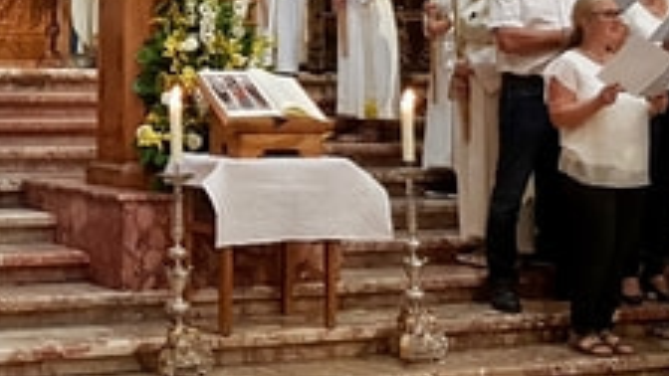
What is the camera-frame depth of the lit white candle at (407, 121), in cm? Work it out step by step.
Opposite edges: (409, 87), (407, 165)
Physical size parallel to the image plane ≈ 30.1 cm
Size in pixels = √((409 - 407)² + (165 - 87)²) = 78 px
Focal length ≈ 1610 px
Depth = focal length × physical size / size in pixels = 1610 × 30.1 / 78 = 621.3 cm
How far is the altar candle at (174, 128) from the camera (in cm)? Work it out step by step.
Opposite edges: (174, 85), (177, 167)
Physical size parallel to the image plane ≈ 31.3 cm
Size in pixels = √((177 - 174)² + (167 - 85)²) = 82 px
Depth = focal length × physical size / size in pixels = 1610 × 31.3 / 82 = 614.5 cm
